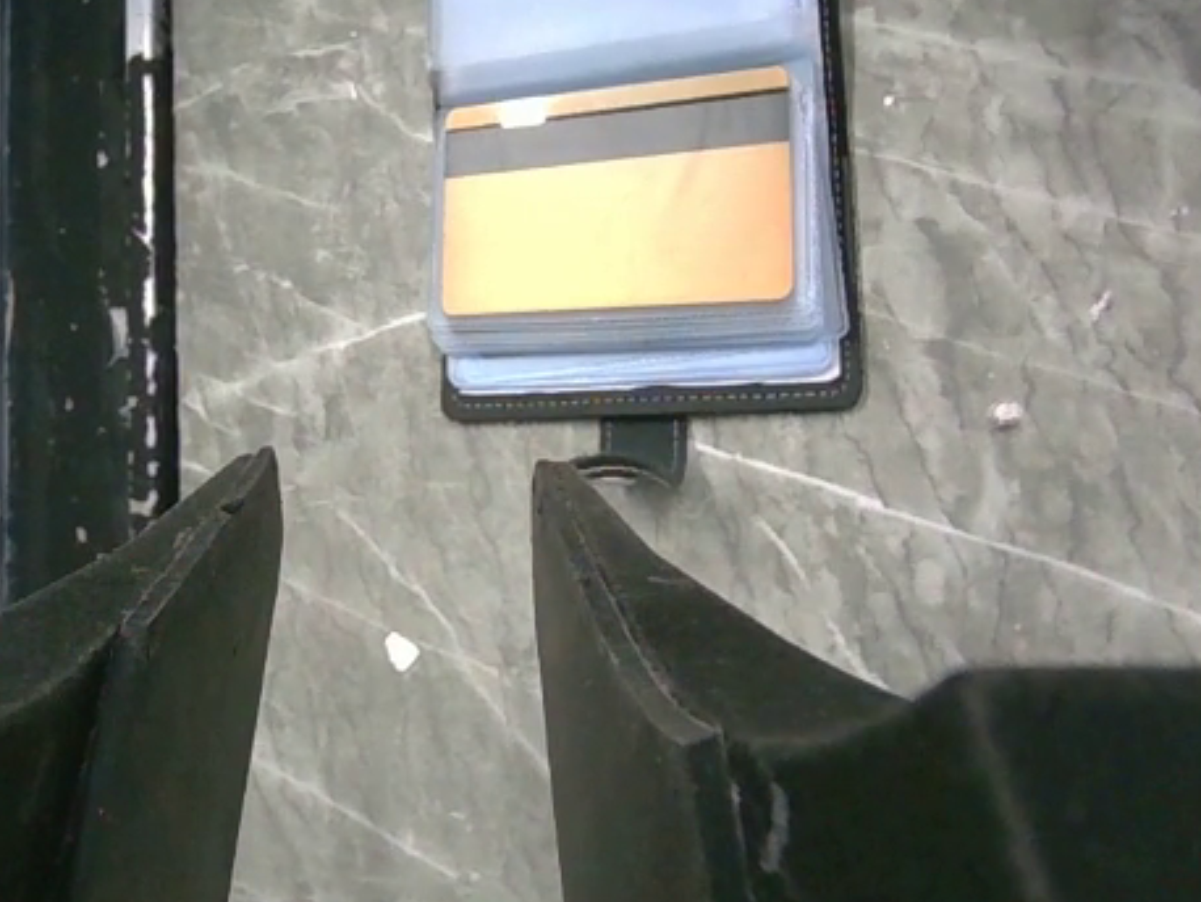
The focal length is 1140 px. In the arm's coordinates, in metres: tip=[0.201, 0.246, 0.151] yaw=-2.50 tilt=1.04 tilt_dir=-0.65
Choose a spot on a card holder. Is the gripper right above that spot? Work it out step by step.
Card holder: at (696, 22)
Where the gripper would land: (671, 475)
Gap right in the image ~ 0.013 m
Gap up in the image ~ 0.105 m
Image right, in the arm's axes = (cos(yaw), sin(yaw)) = (cos(-2.50), sin(-2.50)) = (-0.801, -0.598)
Image up, in the arm's axes = (-sin(yaw), cos(yaw)) = (0.598, -0.801)
Move = gap right * image right + gap up * image up = 0.013 * (-0.801, -0.598) + 0.105 * (0.598, -0.801) = (0.052, -0.092) m
Goal = tip + move = (0.201, 0.246) + (0.052, -0.092) = (0.253, 0.154) m
Length of the move = sqrt(0.052**2 + (-0.092)**2) = 0.106 m
Lined up (within 0.02 m)? 0.106 >= 0.02, so no
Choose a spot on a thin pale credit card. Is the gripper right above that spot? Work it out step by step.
Thin pale credit card: at (620, 184)
Where the gripper would land: (671, 475)
Gap right in the image ~ -0.007 m
Gap up in the image ~ 0.069 m
Image right, in the arm's axes = (cos(yaw), sin(yaw)) = (cos(-2.50), sin(-2.50)) = (-0.801, -0.598)
Image up, in the arm's axes = (-sin(yaw), cos(yaw)) = (0.598, -0.801)
Move = gap right * image right + gap up * image up = -0.007 * (-0.801, -0.598) + 0.069 * (0.598, -0.801) = (0.047, -0.051) m
Goal = tip + move = (0.201, 0.246) + (0.047, -0.051) = (0.248, 0.195) m
Length of the move = sqrt(0.047**2 + (-0.051)**2) = 0.069 m
Lined up (within 0.02 m)? 0.069 >= 0.02, so no
